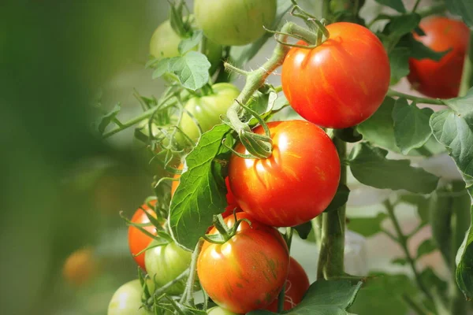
The physical length of the tomato leaf at (198,190) comes to roughly 3.0 inches.
The dark red tomato at (287,175) has a width of 2.7 inches.
The distance from the camera to the tomato leaf at (198,190) comes out to 20.2 inches.
The direct distance between the unripe green tomato at (171,44) and the tomato leaf at (198,190) works out to 6.6 inches.
The dark red tomato at (287,175) has a depth from the camera of 19.4 inches.
